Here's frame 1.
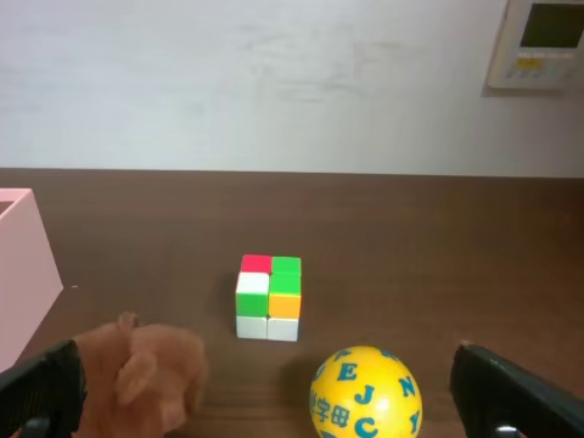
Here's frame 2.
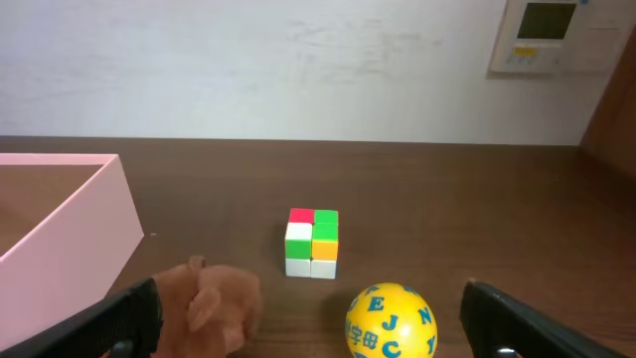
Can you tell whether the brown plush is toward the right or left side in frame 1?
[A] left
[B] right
A

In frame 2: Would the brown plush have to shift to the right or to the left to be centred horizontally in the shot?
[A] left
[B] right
B

